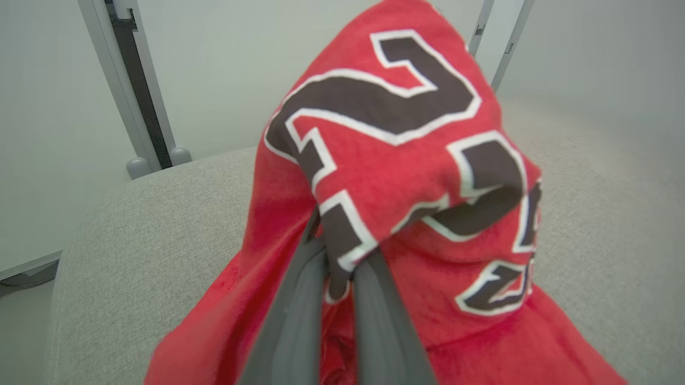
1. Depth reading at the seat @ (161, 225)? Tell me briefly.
Depth: 240 millimeters.
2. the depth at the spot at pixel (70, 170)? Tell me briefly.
Approximately 458 millimeters.
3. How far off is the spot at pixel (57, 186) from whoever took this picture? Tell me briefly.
Roughly 457 millimeters.
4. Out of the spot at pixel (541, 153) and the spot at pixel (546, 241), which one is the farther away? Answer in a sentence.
The farther one is the spot at pixel (541, 153).
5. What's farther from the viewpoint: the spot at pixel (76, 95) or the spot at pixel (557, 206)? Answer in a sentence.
The spot at pixel (76, 95) is deeper.
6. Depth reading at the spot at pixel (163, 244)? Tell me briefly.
Estimated at 223 millimeters.
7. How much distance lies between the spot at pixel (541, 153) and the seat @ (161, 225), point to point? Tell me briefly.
Straight line: 519 millimeters.
